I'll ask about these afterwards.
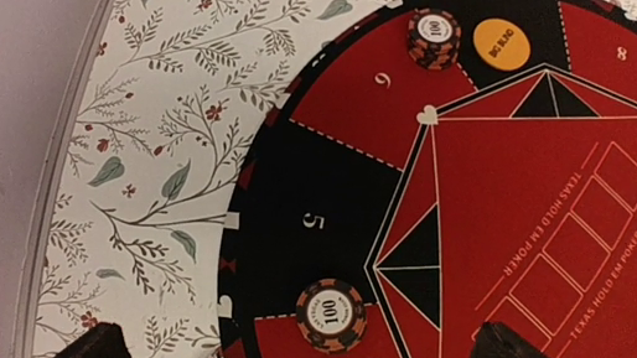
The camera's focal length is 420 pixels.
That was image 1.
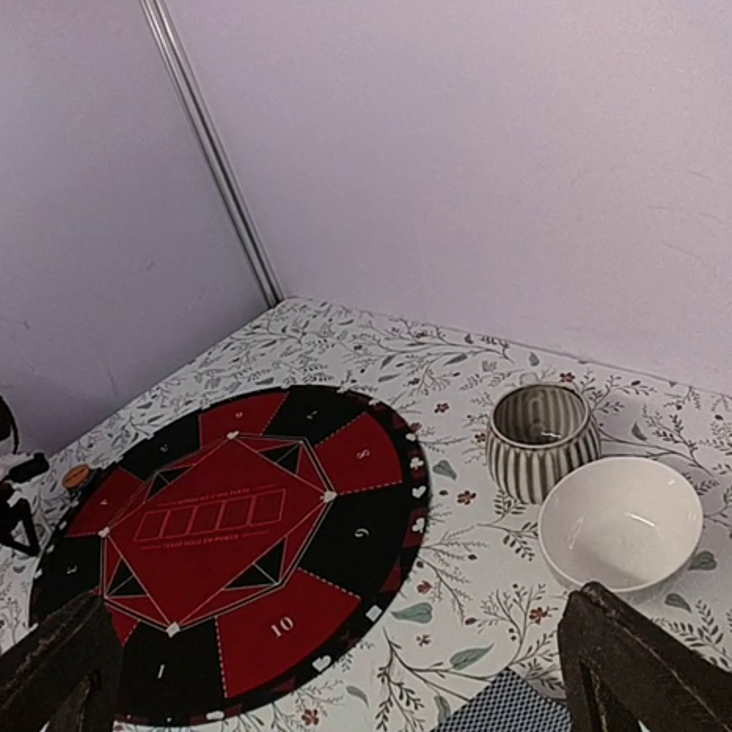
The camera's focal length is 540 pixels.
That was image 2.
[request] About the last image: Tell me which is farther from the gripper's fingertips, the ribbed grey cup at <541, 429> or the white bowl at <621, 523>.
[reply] The ribbed grey cup.
